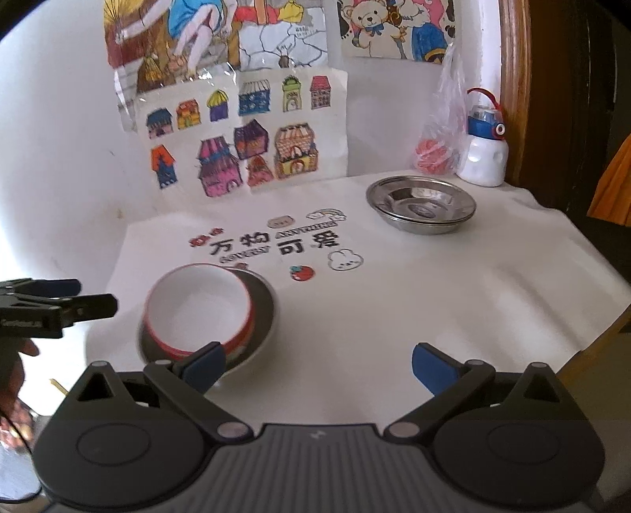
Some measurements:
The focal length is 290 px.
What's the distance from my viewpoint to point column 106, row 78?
30 centimetres

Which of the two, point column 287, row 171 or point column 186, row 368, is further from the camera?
point column 287, row 171

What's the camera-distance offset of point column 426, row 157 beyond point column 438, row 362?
41 centimetres

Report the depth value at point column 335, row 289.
31 centimetres

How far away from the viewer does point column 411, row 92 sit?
48 centimetres

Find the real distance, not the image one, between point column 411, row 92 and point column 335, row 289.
44 centimetres

